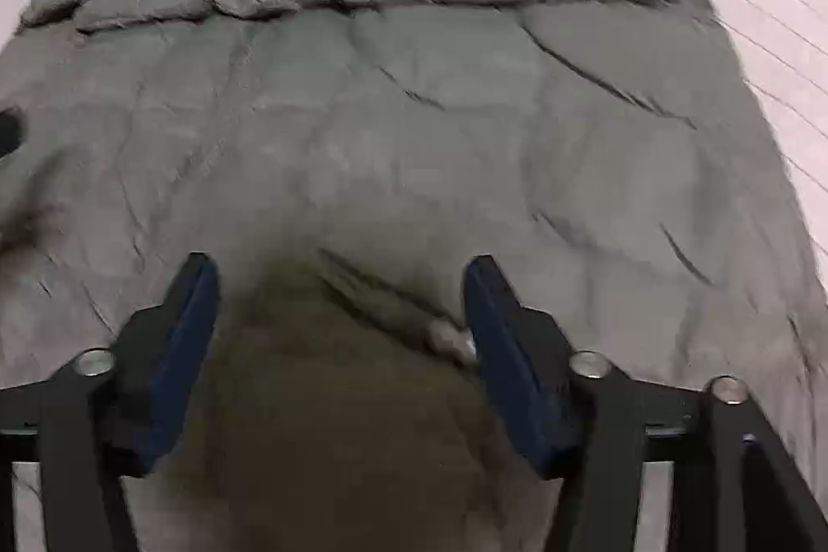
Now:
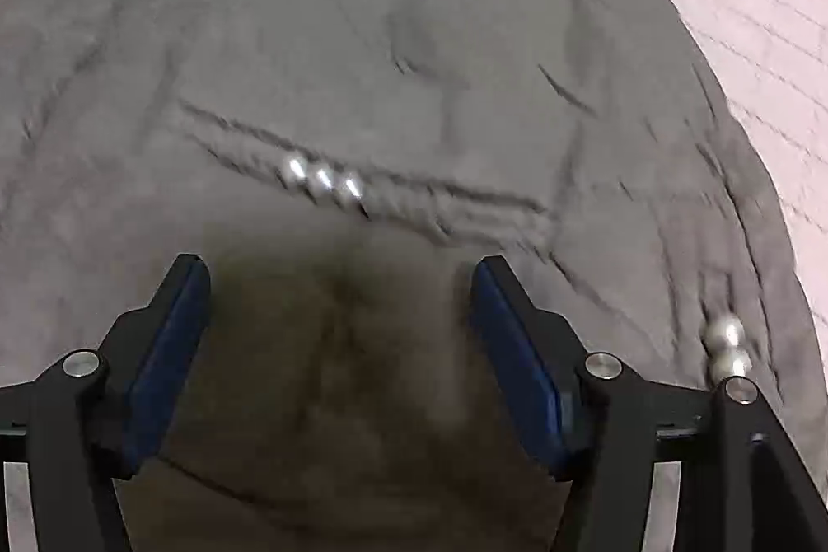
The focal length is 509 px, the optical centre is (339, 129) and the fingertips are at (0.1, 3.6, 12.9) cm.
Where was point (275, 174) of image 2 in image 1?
[404, 333]
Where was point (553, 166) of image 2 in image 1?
[672, 341]
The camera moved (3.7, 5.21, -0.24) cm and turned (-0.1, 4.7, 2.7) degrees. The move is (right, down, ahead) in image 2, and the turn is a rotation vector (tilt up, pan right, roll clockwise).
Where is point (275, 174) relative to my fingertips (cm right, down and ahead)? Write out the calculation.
Match in image 1: (404, 333)
Lens distortion: too large to triangulate
Estimated depth ≈ 15.6 cm
Right of the camera = (x - centre x) · depth / focal length = (275 - 339) · 15.6 / 509 = -2.0 cm
Down from the camera = (y - centre y) · depth / focal length = (174 - 129) · 15.6 / 509 = 1.4 cm
Offset = (right, down, depth) - fingertips = (-2.0, 1.4, 15.6) - (0.1, 3.6, 12.9) = (-2.1, -2.2, 2.7) cm
Between the fingers? no
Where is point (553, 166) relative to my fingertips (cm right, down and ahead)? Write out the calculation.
Match in image 1: (672, 341)
Lens distortion: too large to triangulate
Estimated depth ≈ 13.9 cm
Right of the camera ≈ 6.2 cm
Down from the camera ≈ 1.1 cm
Offset = (right, down, depth) - fingertips = (6.2, 1.1, 13.9) - (0.1, 3.6, 12.9) = (6.1, -2.5, 1.0) cm
Between the fingers? no
